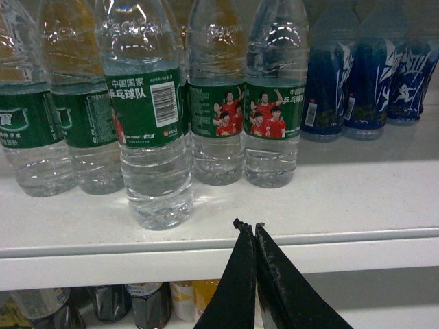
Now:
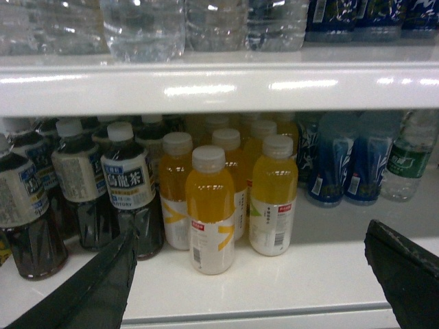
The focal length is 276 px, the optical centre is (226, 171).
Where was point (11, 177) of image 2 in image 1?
hidden
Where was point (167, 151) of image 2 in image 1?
hidden
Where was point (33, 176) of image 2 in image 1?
hidden
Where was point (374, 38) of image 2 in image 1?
[360, 136]
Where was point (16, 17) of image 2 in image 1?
[51, 169]
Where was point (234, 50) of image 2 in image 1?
[234, 182]
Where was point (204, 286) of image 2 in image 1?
out of view
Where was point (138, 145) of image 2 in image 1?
hidden
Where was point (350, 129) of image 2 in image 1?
hidden
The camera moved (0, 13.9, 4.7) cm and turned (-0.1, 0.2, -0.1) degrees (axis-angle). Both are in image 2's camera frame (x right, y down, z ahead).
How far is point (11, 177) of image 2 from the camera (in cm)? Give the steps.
Match in image 1: hidden, so can't triangulate
Estimated depth ≈ 31.5 cm
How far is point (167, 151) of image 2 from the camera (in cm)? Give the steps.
Match in image 1: hidden, so can't triangulate
Estimated depth ≈ 36.7 cm
